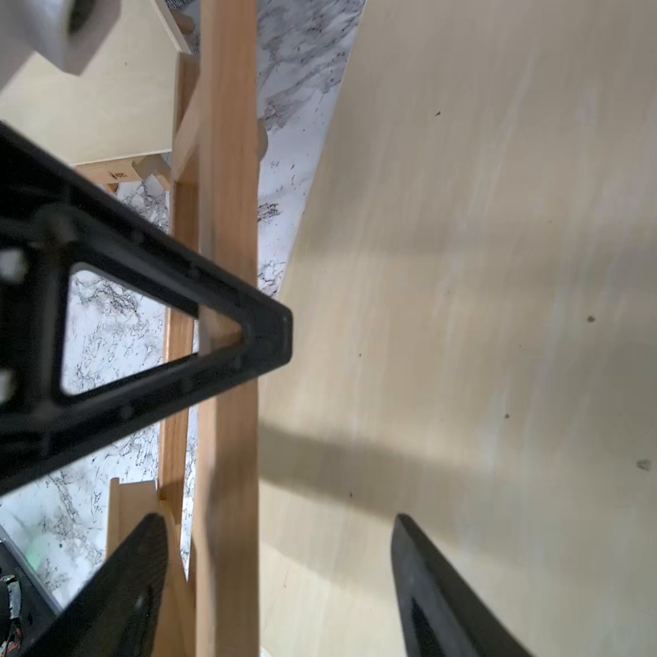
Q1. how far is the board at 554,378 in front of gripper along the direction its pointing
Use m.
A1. 0.085 m forward.

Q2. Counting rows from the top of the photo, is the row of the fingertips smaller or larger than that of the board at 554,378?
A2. Larger.

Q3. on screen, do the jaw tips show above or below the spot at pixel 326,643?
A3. Above.

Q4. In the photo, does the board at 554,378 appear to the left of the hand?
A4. Nope.

